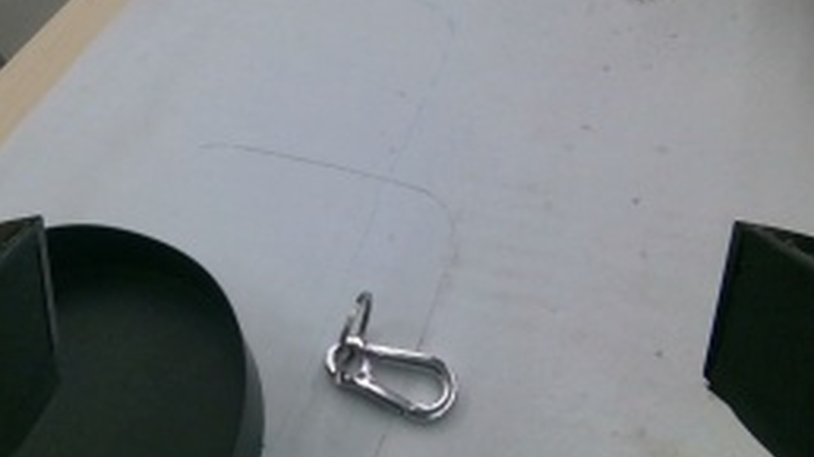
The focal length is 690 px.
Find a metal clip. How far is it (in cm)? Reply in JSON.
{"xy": [351, 357], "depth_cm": 25.2}
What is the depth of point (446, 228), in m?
0.285
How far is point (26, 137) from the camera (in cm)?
35.7
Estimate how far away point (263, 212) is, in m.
0.304
